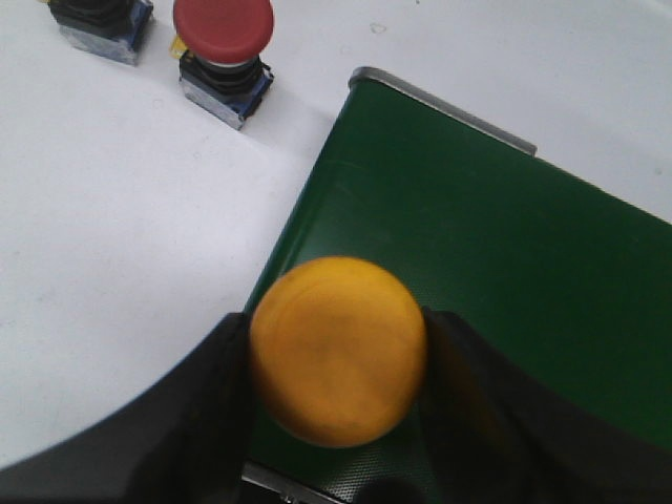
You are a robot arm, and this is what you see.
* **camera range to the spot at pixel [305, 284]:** 11 cm
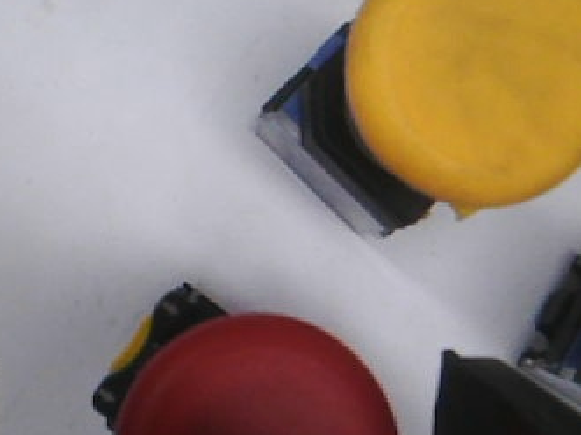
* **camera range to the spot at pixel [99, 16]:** 19 cm
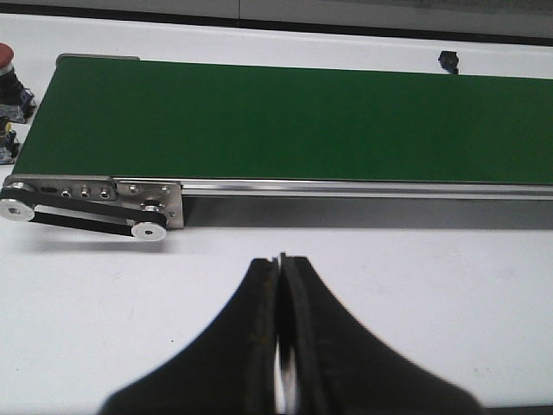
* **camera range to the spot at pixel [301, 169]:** 36 cm
